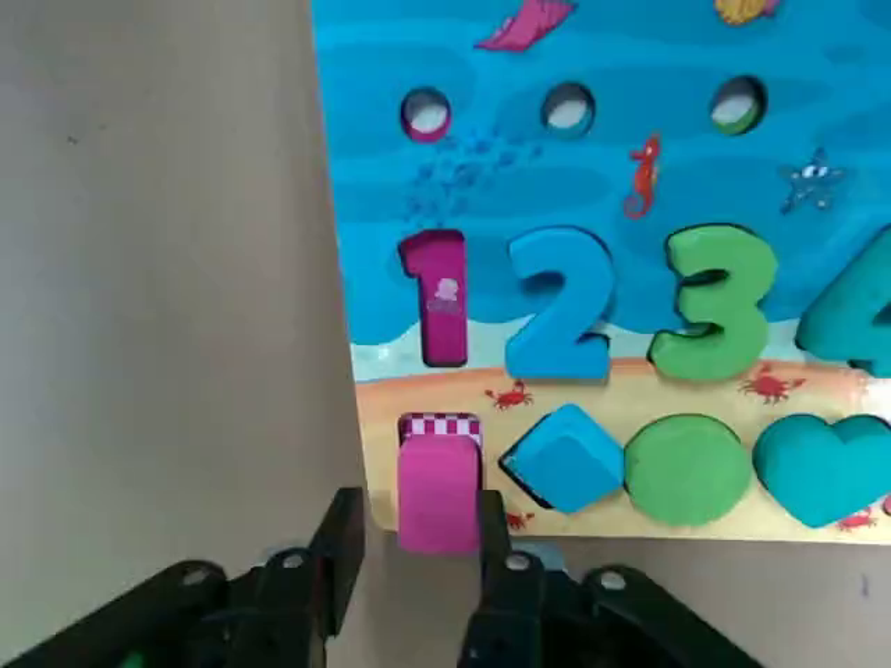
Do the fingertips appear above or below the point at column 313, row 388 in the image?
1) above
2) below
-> 2)
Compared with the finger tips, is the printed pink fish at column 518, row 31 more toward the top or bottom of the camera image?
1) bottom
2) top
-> 2)
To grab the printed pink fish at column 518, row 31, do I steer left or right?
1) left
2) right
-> 2)
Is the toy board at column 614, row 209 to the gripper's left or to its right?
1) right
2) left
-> 1)
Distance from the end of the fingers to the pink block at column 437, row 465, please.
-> 19 millimeters
